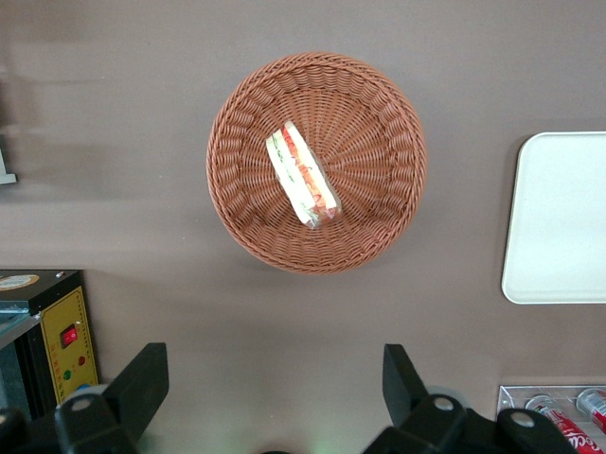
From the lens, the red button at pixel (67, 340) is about 55.3 cm away.
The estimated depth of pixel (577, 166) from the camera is 53.5 cm.
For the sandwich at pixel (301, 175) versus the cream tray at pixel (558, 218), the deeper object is the cream tray.
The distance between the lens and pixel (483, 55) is 50.0 cm.
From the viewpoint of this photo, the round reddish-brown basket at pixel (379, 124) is 51.2 cm away.
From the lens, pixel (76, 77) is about 51.7 cm away.
